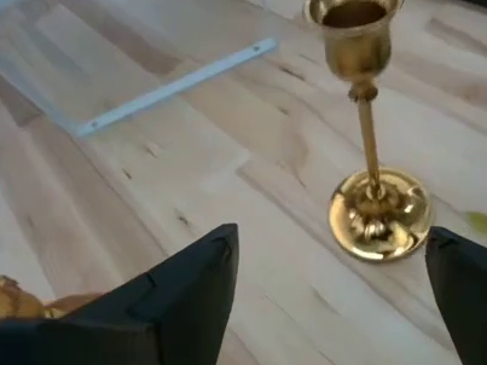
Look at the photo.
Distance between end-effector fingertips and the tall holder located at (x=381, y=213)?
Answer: 14.9 cm.
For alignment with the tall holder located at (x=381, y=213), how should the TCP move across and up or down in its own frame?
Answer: Right: 4.4 cm; down: 5.6 cm.
